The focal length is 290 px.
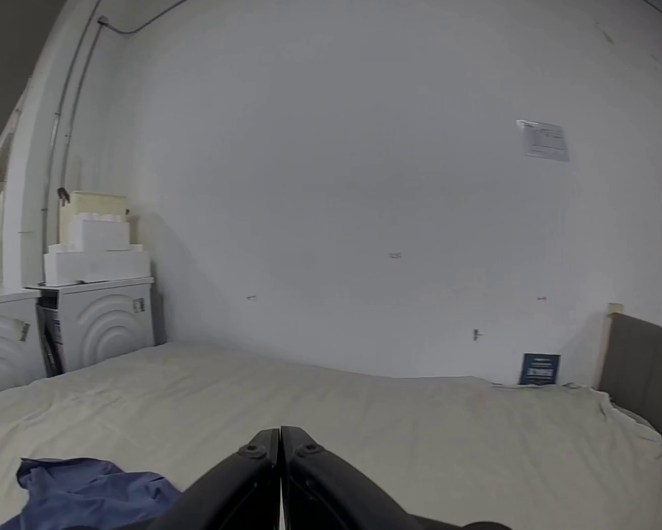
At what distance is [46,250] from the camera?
1277 mm

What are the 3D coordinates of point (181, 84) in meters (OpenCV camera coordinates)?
(-0.882, -1.197, 1.448)

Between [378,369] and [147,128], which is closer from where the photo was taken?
[378,369]

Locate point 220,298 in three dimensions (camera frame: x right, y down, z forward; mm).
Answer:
(-549, 161, 1351)

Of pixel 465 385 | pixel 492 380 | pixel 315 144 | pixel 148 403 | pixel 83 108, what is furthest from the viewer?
pixel 83 108

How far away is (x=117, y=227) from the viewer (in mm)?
1191

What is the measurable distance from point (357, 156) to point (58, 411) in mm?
1389

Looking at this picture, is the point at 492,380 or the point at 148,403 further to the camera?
the point at 492,380

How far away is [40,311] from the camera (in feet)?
2.443

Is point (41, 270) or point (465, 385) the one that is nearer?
point (465, 385)

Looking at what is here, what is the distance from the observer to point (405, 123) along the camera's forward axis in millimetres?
1094

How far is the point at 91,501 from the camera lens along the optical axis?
0.814ft

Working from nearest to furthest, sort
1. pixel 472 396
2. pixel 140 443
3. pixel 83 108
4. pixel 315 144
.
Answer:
1. pixel 140 443
2. pixel 472 396
3. pixel 315 144
4. pixel 83 108

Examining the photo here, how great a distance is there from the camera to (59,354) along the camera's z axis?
0.810m

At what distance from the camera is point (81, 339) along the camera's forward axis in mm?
898

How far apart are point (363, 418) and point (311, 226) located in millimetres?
789

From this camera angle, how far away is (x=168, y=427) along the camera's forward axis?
55.2cm

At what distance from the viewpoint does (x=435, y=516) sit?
34.3cm

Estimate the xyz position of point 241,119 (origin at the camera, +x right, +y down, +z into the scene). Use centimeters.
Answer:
(-42.3, -75.5, 131.1)

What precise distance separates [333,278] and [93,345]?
113.9 cm

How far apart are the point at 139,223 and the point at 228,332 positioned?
954 mm

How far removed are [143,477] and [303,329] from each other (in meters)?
0.901

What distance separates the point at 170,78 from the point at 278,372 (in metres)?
1.954
